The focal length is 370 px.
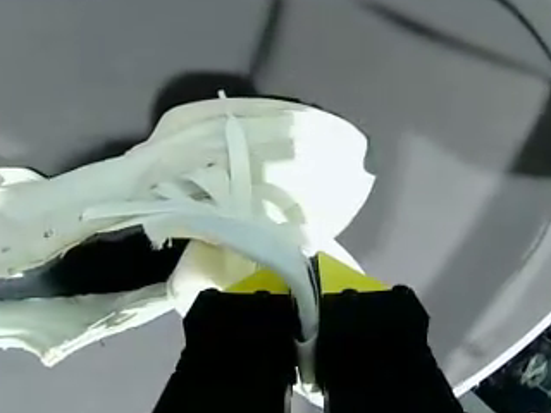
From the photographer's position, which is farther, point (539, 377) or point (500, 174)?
point (539, 377)

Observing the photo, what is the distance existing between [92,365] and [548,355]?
2.447 m

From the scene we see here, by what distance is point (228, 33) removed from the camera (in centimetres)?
20.4

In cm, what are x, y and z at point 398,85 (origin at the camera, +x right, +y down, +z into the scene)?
(8.8, -8.5, 23.9)

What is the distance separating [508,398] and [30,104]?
7.848ft

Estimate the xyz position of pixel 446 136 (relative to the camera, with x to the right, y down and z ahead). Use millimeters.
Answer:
(135, -51, 261)

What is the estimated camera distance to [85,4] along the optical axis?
0.582 ft

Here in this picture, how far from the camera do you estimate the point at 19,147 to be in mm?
194

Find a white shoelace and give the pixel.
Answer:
(295, 286)

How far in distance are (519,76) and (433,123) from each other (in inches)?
4.53

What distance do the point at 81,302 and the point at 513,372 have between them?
7.450 feet

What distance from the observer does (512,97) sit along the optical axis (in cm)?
26.8

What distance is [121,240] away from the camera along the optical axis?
0.226 metres

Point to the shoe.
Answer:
(92, 226)

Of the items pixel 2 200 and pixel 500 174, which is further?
pixel 500 174

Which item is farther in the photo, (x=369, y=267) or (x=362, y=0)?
(x=369, y=267)

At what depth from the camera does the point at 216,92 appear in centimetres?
21.3

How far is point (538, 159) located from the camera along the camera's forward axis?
29.7 centimetres

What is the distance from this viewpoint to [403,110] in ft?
0.806
